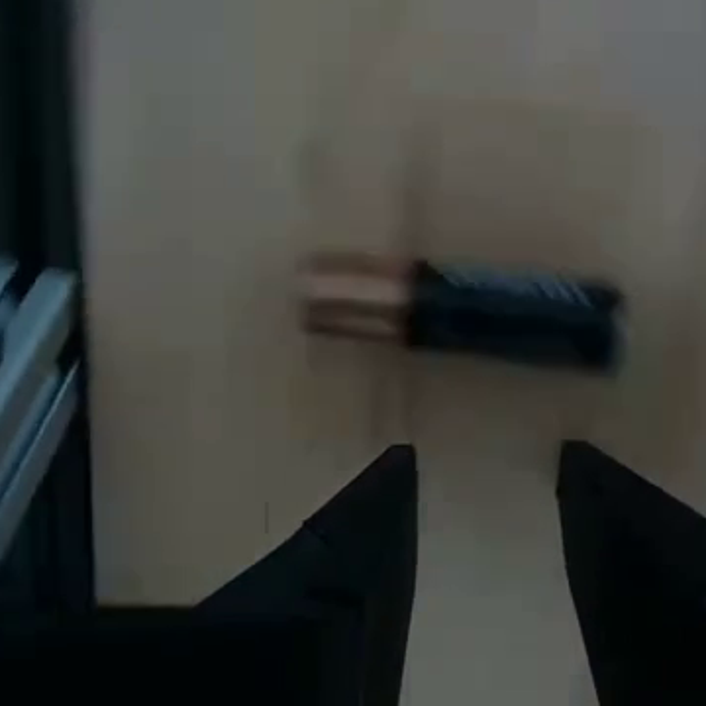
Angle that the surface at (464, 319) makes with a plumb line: 83 deg
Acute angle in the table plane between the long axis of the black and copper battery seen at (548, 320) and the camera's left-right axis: 3 deg
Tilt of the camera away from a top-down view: 22 deg
